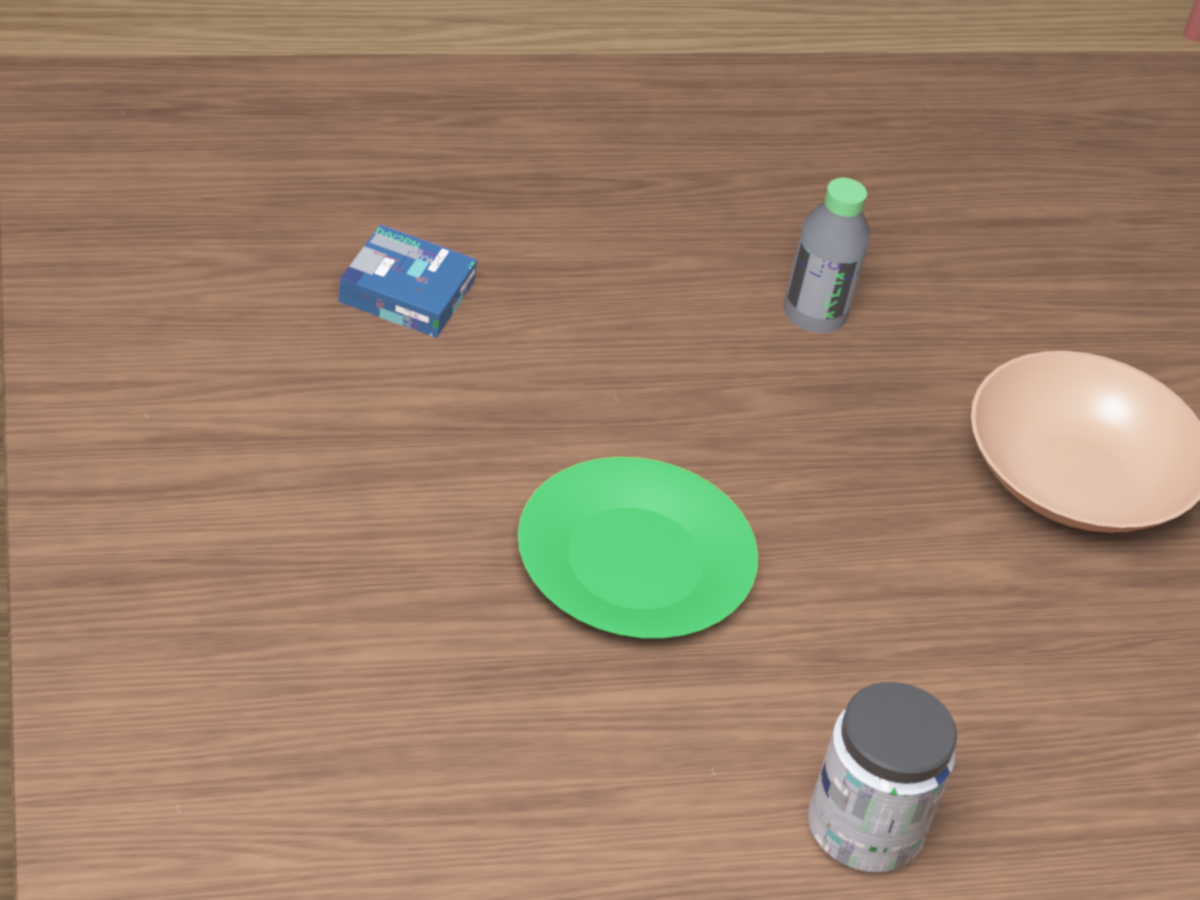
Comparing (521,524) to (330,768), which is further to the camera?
(521,524)

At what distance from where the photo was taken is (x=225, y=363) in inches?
72.18

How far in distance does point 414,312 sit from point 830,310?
328mm

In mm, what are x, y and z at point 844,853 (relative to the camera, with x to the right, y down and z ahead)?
(157, 259, 1574)

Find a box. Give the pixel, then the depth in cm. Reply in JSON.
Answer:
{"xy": [407, 281], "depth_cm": 188.5}

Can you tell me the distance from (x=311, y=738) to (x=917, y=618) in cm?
44.4

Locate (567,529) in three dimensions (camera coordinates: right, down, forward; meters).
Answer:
(-0.023, 0.057, 1.753)

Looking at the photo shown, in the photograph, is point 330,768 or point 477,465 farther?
point 477,465

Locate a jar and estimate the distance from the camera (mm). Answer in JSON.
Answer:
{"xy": [883, 776], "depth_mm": 1516}

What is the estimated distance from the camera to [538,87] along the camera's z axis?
2119 millimetres

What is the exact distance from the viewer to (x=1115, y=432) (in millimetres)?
1898

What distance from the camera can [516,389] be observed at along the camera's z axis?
1855 millimetres

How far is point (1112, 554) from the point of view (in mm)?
1817

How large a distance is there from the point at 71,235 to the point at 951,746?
81.6 cm

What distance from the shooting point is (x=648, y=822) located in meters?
1.591

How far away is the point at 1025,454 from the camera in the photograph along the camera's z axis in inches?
73.74

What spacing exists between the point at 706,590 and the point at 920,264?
430 millimetres

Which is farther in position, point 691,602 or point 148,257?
point 148,257

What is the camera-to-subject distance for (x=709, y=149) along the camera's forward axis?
6.858ft
